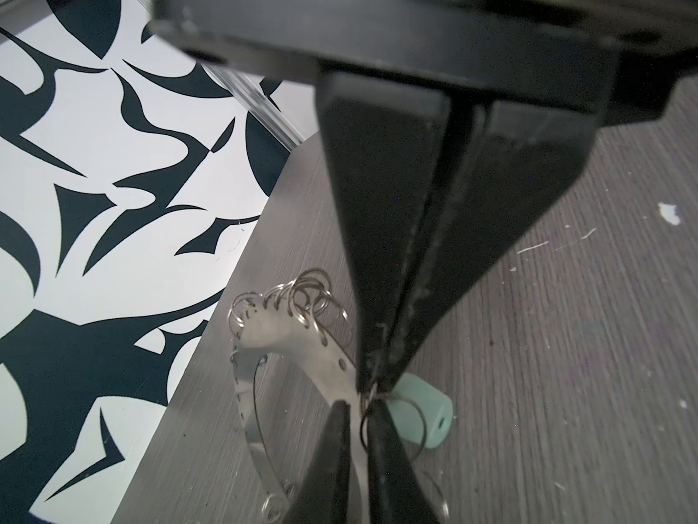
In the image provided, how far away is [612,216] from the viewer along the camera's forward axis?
0.147 meters

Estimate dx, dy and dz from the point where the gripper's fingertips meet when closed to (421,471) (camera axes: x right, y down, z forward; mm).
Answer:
(35, 50, 53)

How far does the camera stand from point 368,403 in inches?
3.64

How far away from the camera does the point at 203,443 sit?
29.4 cm

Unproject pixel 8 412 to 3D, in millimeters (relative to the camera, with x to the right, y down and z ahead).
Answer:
(-363, 149, 328)

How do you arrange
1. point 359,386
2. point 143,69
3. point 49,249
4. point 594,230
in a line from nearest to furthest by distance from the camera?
point 359,386
point 594,230
point 49,249
point 143,69

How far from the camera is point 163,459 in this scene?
0.332m

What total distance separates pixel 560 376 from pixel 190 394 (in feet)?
1.276

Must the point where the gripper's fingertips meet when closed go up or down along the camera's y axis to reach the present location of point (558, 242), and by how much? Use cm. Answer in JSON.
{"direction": "up", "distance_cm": 5.8}

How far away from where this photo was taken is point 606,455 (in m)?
0.109

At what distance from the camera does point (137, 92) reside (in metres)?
0.480

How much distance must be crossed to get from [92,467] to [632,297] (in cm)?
53.3

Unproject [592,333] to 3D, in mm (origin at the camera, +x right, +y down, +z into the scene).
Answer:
(109, 30, 130)

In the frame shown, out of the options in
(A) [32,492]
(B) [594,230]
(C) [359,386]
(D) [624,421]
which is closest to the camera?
(C) [359,386]

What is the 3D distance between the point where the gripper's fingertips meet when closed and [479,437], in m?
0.080

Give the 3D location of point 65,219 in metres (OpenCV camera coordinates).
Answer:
(-0.371, -0.053, 0.390)

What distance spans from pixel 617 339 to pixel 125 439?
51.2 centimetres

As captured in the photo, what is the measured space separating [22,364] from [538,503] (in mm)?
494

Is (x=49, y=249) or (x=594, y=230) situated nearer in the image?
(x=594, y=230)

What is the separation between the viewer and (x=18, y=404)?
335 millimetres

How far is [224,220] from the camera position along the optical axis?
544 millimetres

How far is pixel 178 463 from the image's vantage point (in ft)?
1.010

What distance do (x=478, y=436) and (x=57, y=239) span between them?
506 millimetres

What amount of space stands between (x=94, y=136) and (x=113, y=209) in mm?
103

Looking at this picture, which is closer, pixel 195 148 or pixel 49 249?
pixel 49 249

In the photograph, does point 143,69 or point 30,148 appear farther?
point 143,69

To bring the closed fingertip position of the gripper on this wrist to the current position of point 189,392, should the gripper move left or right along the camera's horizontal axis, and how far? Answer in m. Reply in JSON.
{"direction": "left", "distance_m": 0.197}
